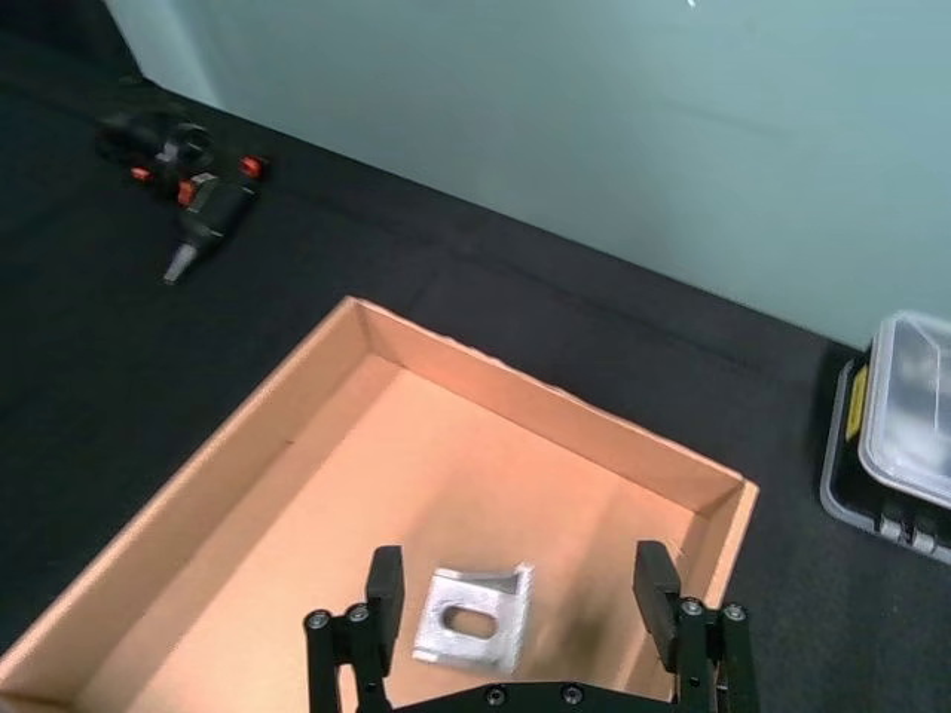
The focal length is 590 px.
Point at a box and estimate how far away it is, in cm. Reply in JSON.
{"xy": [388, 434], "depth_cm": 28.8}
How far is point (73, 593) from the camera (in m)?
0.207
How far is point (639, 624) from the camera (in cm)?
23.5
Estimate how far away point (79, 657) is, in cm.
21.6
